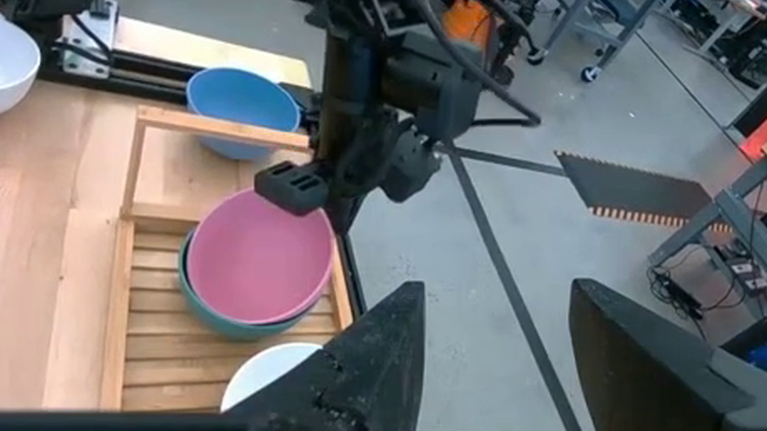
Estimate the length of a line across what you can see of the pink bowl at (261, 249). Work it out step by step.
Physical size ≈ 14.6 cm
Edge pixels: (193, 240), (327, 280)
Size in pixels = √((327 − 193)² + (280 − 240)²) = 140 px
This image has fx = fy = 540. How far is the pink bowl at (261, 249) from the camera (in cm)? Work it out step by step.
Distance = focal length × physical size / size in pixels = 540 × 14.6 / 140 = 56.3 cm
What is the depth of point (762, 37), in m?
6.092
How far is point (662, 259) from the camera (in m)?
2.720
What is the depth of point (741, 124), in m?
5.037
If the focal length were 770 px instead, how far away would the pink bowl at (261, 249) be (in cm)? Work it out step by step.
Distance = focal length × physical size / size in pixels = 770 × 14.6 / 140 = 80.3 cm
